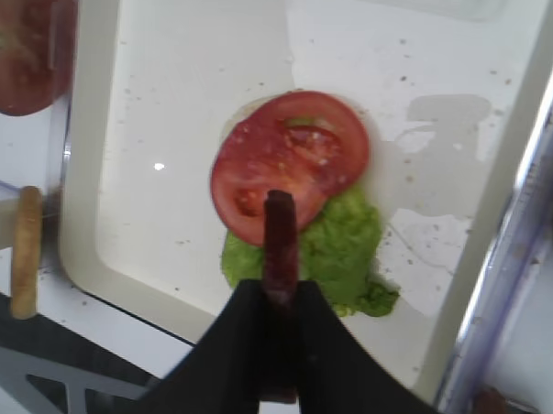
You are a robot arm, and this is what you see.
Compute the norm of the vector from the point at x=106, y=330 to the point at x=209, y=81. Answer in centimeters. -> 20 centimeters
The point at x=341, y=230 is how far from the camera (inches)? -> 9 inches
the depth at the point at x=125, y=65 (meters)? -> 0.29 meters
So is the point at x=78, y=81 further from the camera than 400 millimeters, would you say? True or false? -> false
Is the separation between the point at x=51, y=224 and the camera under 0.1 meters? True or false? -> false
